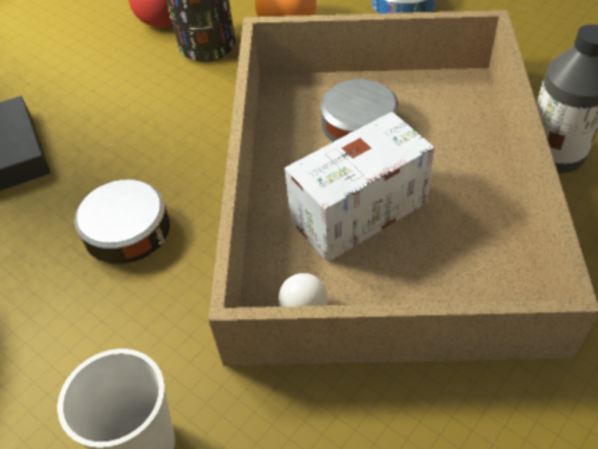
Query: Does the box located at [358, 184] lie farther from the camera than the jar located at [198, 0]?
Result: No.
Query: Does the spot at [161, 437] lie farther from the camera than the ball located at [303, 292]?
Result: No.
Query: Does the spot at [428, 356] lie farther from the camera than the spot at [119, 205]?
Result: No.
